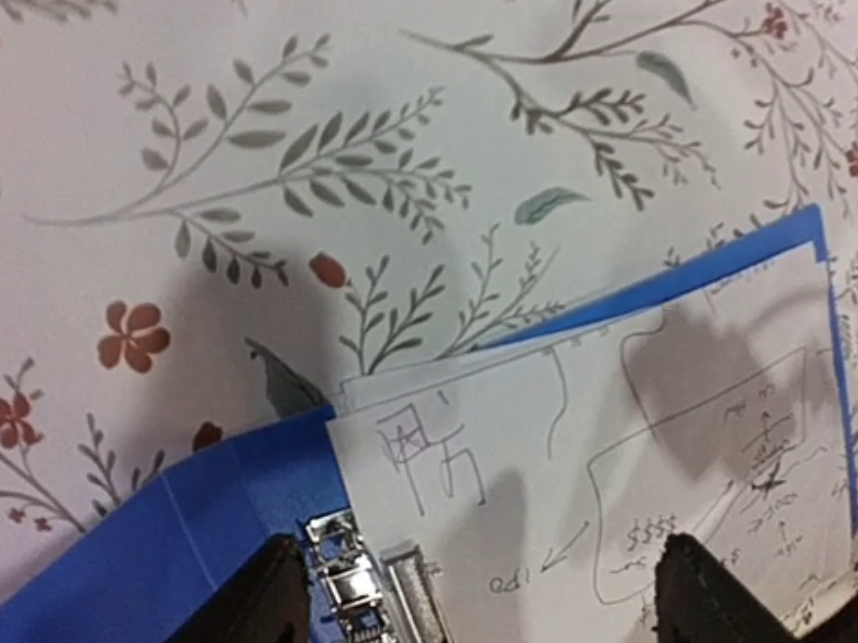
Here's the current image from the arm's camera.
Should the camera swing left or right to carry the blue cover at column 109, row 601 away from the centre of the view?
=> Right
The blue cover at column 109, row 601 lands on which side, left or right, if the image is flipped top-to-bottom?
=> Left
